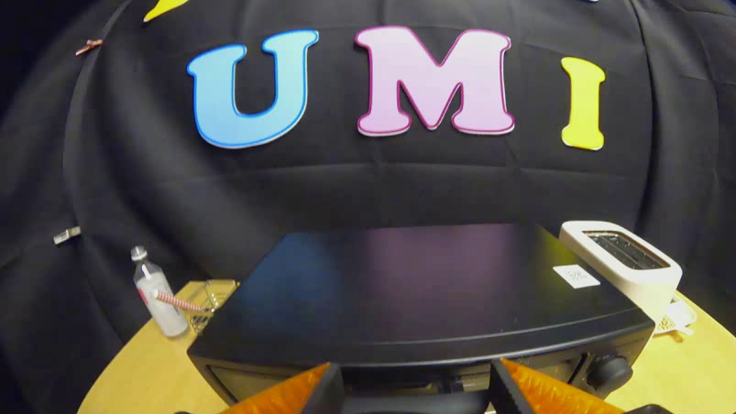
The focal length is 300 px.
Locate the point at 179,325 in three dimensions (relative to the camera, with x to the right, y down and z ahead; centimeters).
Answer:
(-33.7, 21.3, 40.3)

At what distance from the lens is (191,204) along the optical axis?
62.1cm

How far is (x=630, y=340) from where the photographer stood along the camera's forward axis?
118 mm

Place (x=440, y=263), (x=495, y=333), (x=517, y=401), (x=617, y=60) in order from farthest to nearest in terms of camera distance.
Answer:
(x=617, y=60), (x=440, y=263), (x=495, y=333), (x=517, y=401)

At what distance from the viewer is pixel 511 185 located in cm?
64.9

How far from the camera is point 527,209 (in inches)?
26.08

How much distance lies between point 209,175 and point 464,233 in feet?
1.910

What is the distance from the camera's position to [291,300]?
0.668 ft

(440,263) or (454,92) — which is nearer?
(440,263)

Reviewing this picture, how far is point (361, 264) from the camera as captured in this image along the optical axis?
0.252 m

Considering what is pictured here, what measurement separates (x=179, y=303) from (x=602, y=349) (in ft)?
1.527

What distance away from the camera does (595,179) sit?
0.648m

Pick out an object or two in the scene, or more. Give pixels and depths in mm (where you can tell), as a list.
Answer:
- wire basket [211, 300]
- white pop-up toaster [622, 263]: 255 mm
- small clear bottle [148, 289]
- black toaster oven [412, 288]: 205 mm
- control knob [609, 372]: 120 mm

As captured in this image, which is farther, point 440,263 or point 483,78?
point 483,78

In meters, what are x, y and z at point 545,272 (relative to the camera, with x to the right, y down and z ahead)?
(0.141, 0.057, 0.203)

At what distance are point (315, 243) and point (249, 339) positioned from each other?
6.19 inches

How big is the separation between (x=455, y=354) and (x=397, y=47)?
0.663 meters

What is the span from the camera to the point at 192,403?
26.2cm
